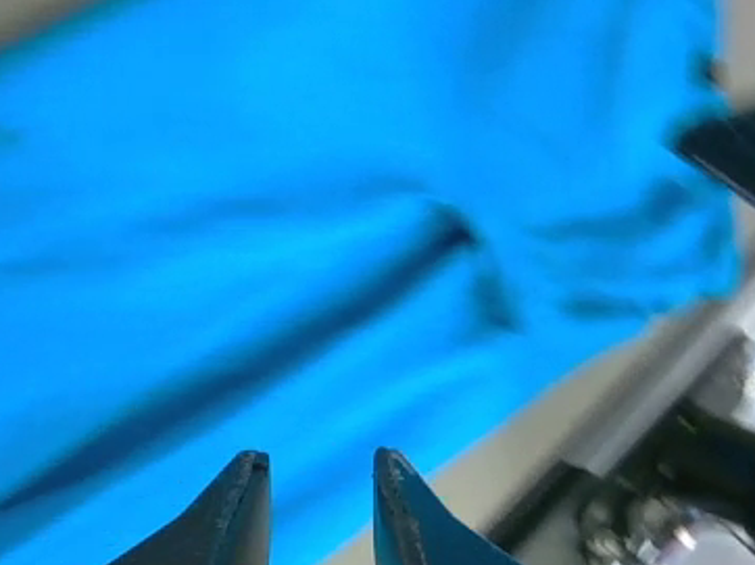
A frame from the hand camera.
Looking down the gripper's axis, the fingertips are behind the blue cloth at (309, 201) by 5.2 in.
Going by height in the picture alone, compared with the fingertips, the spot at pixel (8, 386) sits higher.
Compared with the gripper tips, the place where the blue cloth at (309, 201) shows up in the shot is higher.
